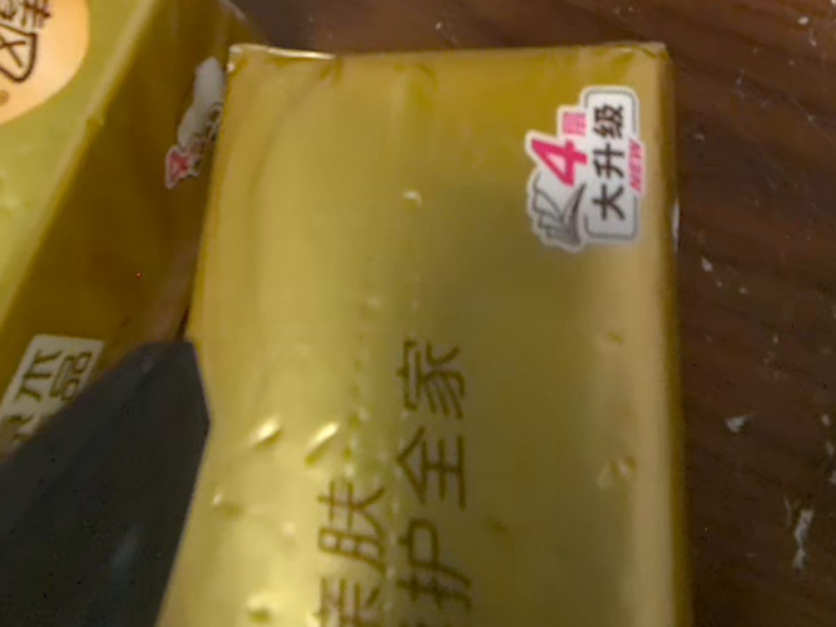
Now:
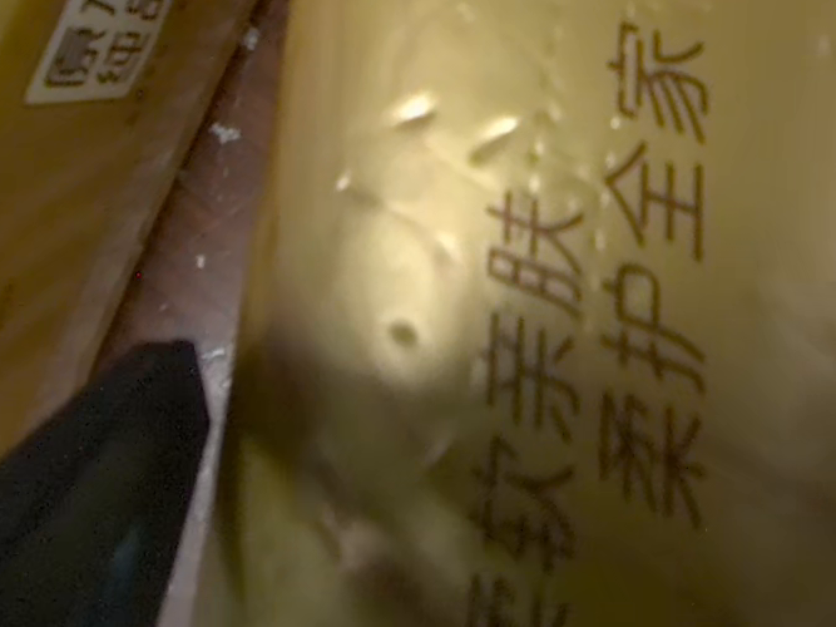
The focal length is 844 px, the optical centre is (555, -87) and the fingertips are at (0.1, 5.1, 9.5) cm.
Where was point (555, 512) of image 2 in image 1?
out of view
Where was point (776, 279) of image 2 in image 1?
[517, 511]
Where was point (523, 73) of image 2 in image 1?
[341, 388]
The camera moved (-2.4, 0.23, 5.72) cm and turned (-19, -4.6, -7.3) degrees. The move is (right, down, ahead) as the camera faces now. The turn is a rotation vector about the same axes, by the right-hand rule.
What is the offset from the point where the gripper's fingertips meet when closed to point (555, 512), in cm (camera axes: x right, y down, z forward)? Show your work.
Same point in image 1: out of view, so can't triangulate
Depth ~ 8.2 cm
Right of the camera ~ 0.0 cm
Down from the camera ~ 5.5 cm
From the fingertips = (right, down, depth) - fingertips = (0.0, 5.5, 8.2) - (0.1, 5.1, 9.5) = (-0.1, 0.4, -1.3) cm
Between the fingers? yes
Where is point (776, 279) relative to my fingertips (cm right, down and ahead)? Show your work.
Same point in image 1: (517, 511)
Lens distortion: small
With the camera's turn undone = (517, 511) rotated by (19, 4.6, 7.3) degrees = (538, 156)
Parallax in x = 538 - 776 = -238 px
Pixels from centre = 538 - 555 = -17 px
Depth = (focal length * move right - pixels from centre * move ahead) / parallax = (844 * (-2.4) - (-17) * 5.72) / (-238) = (-2025.6 - (-97.24)) / (-238) = -1928.36 / (-238) = 8.1 cm
Right of the camera ~ 2.1 cm
Down from the camera ~ 3.3 cm
From the fingertips = (right, down, depth) - fingertips = (2.1, 3.3, 8.1) - (0.1, 5.1, 9.5) = (2.0, -1.8, -1.4) cm
Between the fingers? no
